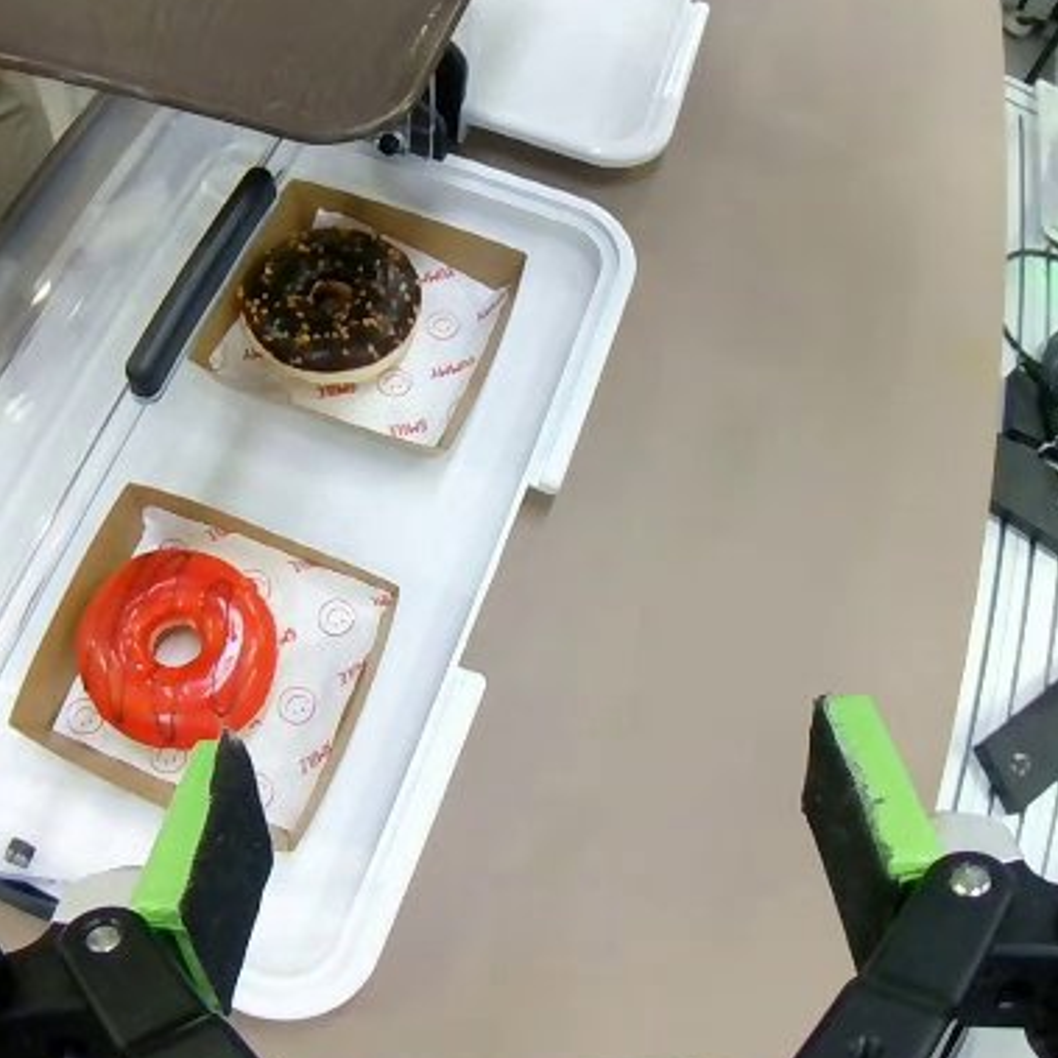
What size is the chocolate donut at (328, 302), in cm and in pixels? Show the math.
Physical size ≈ 9.1 cm
Edges: (267, 353), (401, 252)
Size in pixels = √((401 - 267)² + (353 - 252)²) = 168 px
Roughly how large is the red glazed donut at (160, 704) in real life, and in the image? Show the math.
Physical size ≈ 8.8 cm
Edges: (177, 551), (177, 746)
Size in pixels = 746 - 551 = 195 px
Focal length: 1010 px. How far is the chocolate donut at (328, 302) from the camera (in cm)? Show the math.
Distance from the camera = focal length × physical size / size in pixels = 1010 × 9.1 / 168 = 54.7 cm
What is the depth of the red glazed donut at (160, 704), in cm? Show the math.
Distance from the camera = focal length × physical size / size in pixels = 1010 × 8.8 / 195 = 45.6 cm
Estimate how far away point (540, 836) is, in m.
0.455
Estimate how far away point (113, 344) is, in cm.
51.9
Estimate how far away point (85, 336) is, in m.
0.519
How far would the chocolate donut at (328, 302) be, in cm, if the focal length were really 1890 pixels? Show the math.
Distance from the camera = focal length × physical size / size in pixels = 1890 × 9.1 / 168 = 102.4 cm
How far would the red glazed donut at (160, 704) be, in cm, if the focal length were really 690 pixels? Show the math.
Distance from the camera = focal length × physical size / size in pixels = 690 × 8.8 / 195 = 31.1 cm
